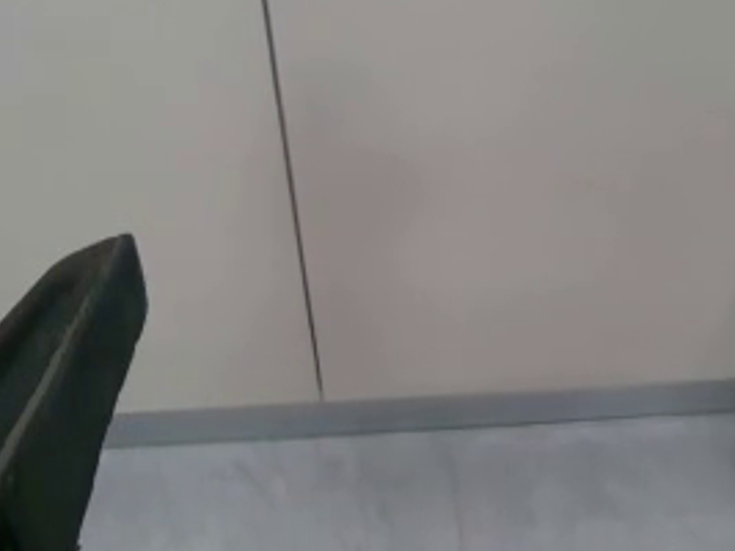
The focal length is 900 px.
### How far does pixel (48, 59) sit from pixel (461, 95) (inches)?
11 in

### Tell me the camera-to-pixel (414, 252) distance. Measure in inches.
29 in

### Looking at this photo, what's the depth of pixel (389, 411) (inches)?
37 in

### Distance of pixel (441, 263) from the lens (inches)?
29 in

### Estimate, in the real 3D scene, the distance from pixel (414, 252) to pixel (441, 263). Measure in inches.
1 in

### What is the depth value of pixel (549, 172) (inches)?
27 in

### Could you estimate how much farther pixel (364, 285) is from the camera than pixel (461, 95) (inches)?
4 in

